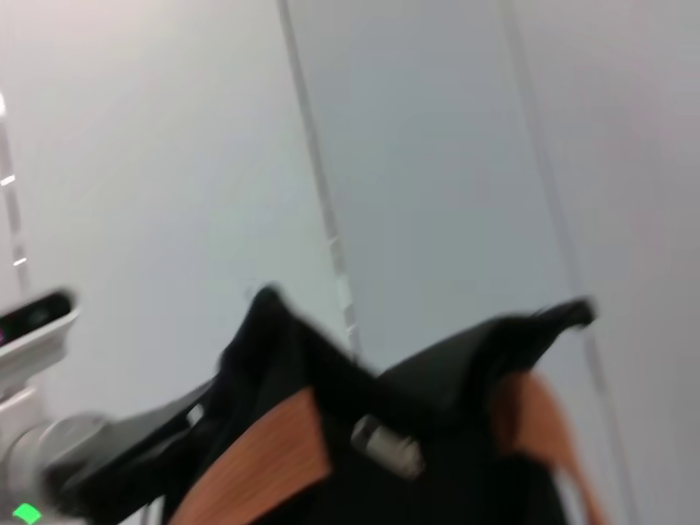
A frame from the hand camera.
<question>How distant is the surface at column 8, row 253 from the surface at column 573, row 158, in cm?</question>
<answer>60.1</answer>
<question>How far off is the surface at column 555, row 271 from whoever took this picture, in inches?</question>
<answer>23.7</answer>
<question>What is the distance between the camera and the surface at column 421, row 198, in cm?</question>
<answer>70.4</answer>
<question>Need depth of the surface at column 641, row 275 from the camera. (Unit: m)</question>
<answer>0.538</answer>
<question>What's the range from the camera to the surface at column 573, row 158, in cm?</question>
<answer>57.8</answer>
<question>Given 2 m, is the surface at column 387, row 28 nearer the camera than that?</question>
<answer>Yes</answer>
